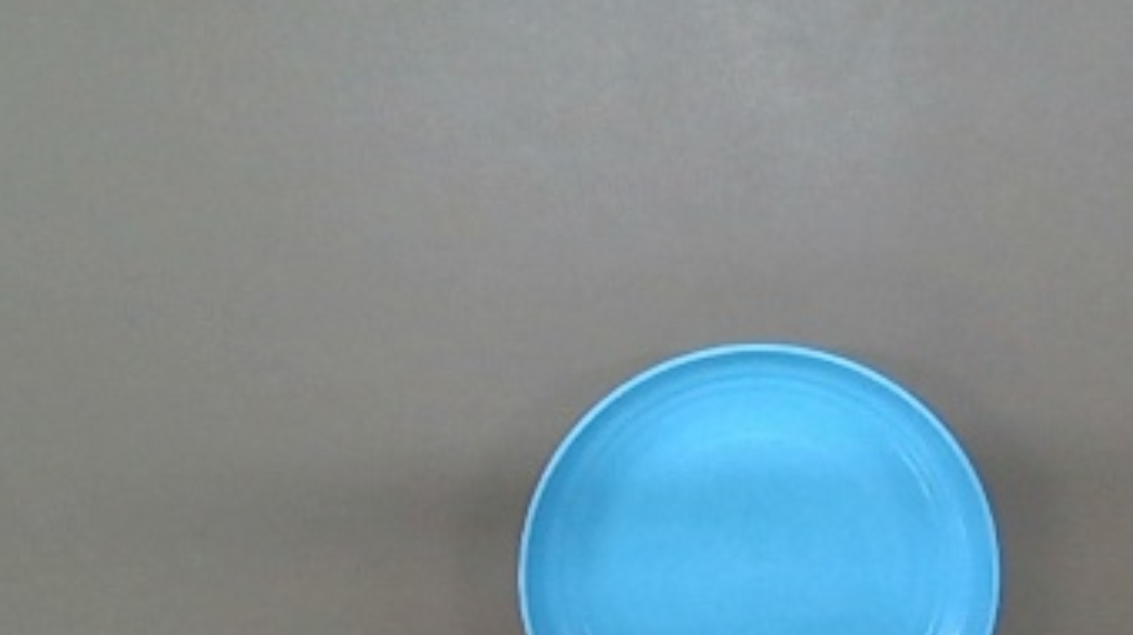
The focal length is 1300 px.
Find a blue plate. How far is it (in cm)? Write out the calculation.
Position in the image: (757, 536)
Edge pixels: (523, 576), (997, 576)
Apparent size = 997 - 523 = 474 px
True size: about 19.6 cm
Distance from the camera = focal length * true size / apparent size = 1300 * 19.6 / 474 = 53.8 cm
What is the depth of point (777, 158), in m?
0.53
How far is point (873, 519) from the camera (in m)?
0.55
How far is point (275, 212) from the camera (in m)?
0.53
